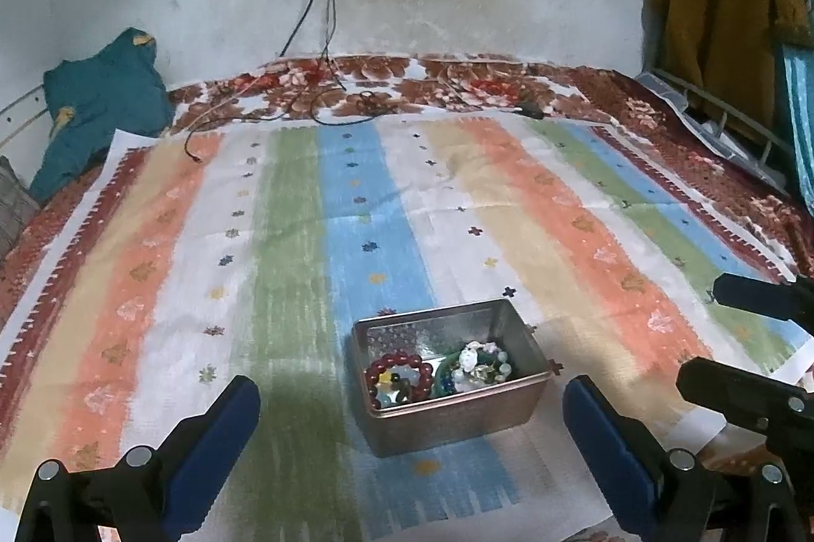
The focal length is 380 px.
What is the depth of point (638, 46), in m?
1.074
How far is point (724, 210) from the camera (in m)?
0.645
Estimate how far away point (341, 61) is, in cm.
98.1
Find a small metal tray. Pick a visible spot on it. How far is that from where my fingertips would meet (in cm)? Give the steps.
Where the fingertips would meet: pixel (410, 374), depth ≈ 13.1 cm
Small metal tray: pixel (433, 335), depth ≈ 33.6 cm
Forward = object depth - fingertip depth = 33.6 - 13.1 = 20.5 cm
Right of the fingertips ≈ 2.0 cm
Down from the fingertips ≈ 1.9 cm
Straight-line distance = sqrt(forward^2 + right^2 + down^2) = sqrt(20.5^2 + 2.0^2 + 1.9^2) = 20.7 cm
